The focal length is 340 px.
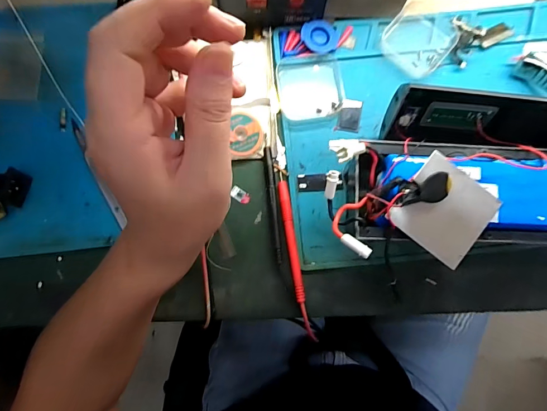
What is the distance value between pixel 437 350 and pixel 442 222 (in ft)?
1.380

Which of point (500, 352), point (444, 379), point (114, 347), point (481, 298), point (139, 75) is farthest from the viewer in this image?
point (500, 352)

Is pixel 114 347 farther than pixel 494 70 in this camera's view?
No

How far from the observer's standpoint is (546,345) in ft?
3.273

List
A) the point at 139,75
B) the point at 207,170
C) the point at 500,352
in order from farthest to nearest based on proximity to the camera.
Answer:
the point at 500,352, the point at 207,170, the point at 139,75

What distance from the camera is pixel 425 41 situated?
0.344 metres

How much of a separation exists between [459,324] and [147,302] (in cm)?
56.8

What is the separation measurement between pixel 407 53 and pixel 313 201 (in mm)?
177

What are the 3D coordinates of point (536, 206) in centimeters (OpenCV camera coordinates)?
(20.6, 0.1, 26.6)

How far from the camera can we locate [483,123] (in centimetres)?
29.8

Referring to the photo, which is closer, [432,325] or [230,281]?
[230,281]

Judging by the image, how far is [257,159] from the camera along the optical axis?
331 millimetres

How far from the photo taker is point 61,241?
0.334 metres

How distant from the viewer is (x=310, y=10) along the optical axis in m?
0.320

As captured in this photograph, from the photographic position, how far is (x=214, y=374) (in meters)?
0.565

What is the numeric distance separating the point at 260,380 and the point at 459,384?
0.340 metres

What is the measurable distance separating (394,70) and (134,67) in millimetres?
284

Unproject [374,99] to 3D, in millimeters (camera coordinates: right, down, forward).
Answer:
(102, -107, 341)

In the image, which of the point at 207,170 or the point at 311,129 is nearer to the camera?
the point at 207,170

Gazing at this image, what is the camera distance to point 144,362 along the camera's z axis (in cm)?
101.1

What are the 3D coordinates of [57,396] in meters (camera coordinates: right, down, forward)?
(-0.173, 0.153, 0.271)

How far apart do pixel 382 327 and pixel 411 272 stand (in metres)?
0.314

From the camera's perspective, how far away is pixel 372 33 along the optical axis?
0.345 metres
